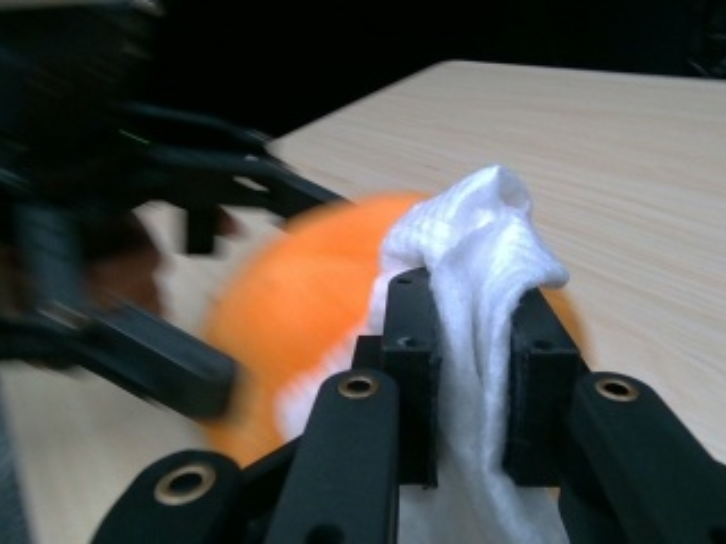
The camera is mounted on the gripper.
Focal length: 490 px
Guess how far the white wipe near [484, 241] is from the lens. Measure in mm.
90
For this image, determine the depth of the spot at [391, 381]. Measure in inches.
2.7
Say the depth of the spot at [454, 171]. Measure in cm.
41.3
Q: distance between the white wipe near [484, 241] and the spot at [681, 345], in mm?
183
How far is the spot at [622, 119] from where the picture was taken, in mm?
415
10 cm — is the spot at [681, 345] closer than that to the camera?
No
